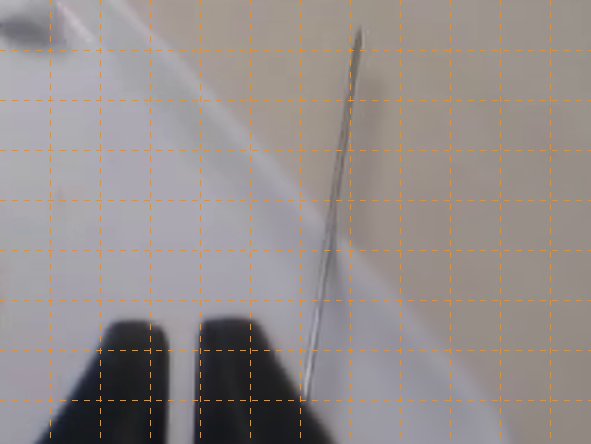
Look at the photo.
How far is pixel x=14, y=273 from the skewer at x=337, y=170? Just about 11.9 centimetres.
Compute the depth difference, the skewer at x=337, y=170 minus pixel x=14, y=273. The skewer at x=337, y=170 is 5.6 centimetres farther back.
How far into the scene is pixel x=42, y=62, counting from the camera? Approximately 37.2 centimetres.
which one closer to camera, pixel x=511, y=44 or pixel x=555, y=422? That would be pixel x=555, y=422.
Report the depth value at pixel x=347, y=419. The depth is 35.3 centimetres.
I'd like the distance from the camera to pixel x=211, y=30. Pixel x=211, y=30 sits about 40.3 centimetres away.
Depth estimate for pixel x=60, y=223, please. Approximately 35.0 centimetres.
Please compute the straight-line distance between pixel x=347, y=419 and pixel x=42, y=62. I'd say 15.2 centimetres.
